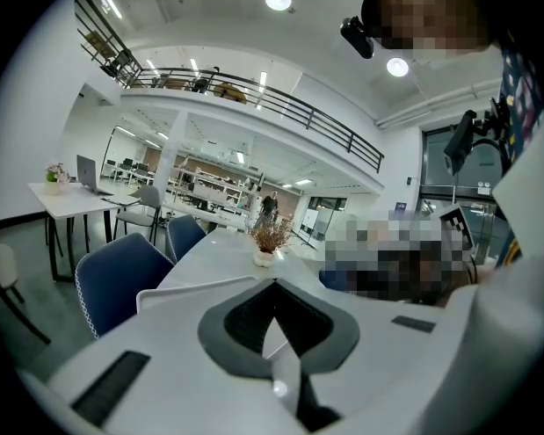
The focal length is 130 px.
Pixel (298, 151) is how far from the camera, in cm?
274.8cm.
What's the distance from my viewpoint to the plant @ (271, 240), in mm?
610mm.
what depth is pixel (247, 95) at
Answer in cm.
252.0cm.
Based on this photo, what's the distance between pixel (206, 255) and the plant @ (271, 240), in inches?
12.2in.
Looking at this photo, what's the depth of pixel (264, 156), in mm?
4367mm.
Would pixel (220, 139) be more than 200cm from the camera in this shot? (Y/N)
Y.
